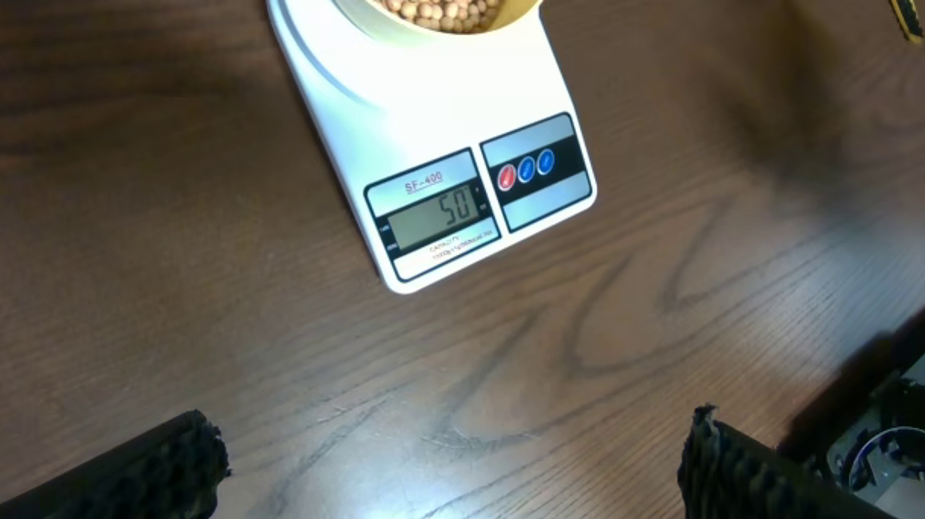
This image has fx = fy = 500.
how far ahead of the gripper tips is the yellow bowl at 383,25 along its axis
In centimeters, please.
16.5 cm.
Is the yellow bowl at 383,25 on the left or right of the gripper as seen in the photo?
Left.
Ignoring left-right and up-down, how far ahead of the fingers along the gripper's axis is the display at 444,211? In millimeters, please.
190 mm.
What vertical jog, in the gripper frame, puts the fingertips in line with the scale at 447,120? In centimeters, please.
Up by 2.8 cm.
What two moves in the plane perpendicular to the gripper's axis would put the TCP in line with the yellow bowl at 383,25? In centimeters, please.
Left by 3.1 cm, then up by 7.5 cm.
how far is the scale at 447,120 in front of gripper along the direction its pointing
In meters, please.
0.210 m.
